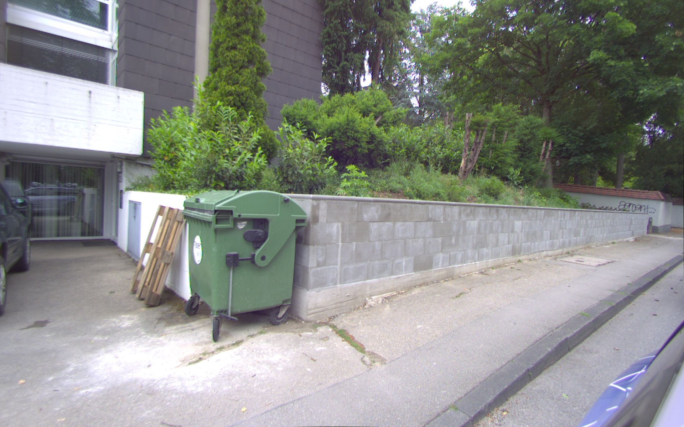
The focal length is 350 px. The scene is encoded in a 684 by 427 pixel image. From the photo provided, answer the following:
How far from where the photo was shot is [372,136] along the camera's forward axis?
293 inches

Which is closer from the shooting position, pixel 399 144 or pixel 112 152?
pixel 112 152

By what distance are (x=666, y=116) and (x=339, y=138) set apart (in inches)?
633

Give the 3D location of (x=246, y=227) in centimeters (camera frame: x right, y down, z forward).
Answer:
(-90, 17, 352)

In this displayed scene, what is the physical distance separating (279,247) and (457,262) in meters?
3.63

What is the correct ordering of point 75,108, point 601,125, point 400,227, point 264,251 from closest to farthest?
point 264,251 < point 400,227 < point 75,108 < point 601,125

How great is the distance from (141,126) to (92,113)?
881 mm

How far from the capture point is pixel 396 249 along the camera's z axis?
506 cm

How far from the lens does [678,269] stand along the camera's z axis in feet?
28.9

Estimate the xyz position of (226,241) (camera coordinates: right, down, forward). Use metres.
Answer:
(-1.07, 0.30, 3.42)

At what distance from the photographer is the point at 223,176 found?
15.8ft

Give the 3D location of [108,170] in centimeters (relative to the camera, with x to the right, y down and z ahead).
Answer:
(-627, -103, 969)

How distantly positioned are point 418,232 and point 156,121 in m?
5.59

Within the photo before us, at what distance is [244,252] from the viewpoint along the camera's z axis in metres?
3.51

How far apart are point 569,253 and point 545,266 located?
2.85 m

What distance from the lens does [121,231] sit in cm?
828

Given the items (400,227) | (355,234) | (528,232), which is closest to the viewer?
(355,234)

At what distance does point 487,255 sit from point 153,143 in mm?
6997

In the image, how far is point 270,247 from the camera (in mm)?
3607

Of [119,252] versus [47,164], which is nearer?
[119,252]

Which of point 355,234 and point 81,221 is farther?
point 81,221

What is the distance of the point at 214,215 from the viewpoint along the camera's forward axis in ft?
10.8

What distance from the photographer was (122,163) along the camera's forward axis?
8220 millimetres
